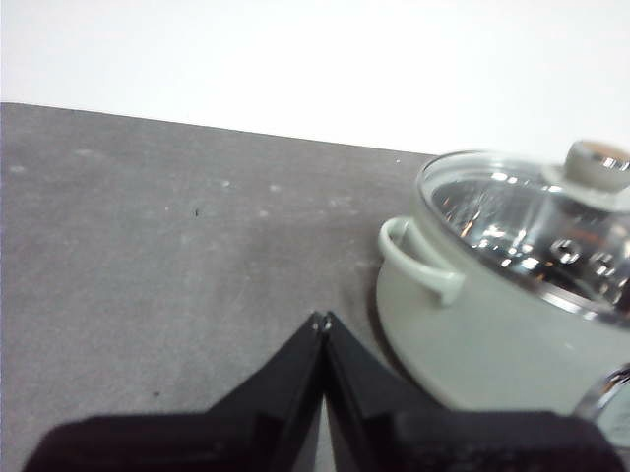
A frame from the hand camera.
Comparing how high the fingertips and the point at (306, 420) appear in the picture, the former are higher.
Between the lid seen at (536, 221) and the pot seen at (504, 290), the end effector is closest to the pot.
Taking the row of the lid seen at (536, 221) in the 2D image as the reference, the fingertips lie below it.
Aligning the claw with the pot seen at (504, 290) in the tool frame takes 4.2 inches right and 2.0 inches down.
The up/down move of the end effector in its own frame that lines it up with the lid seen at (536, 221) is 2.7 inches down.
